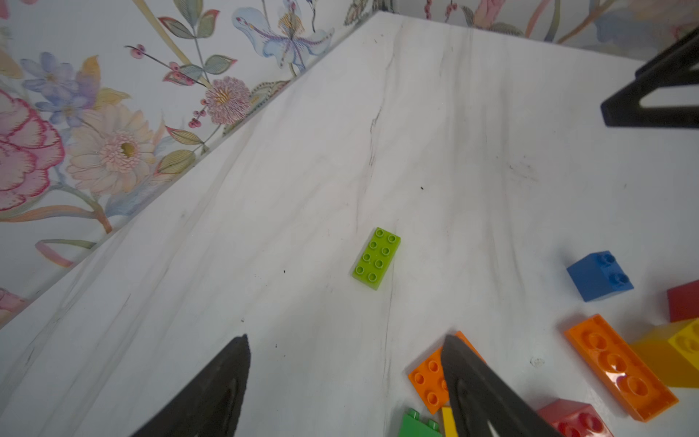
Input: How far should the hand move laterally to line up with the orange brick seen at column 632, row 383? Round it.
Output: 22 centimetres right.
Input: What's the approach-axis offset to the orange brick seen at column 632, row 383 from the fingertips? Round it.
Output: 5 centimetres.
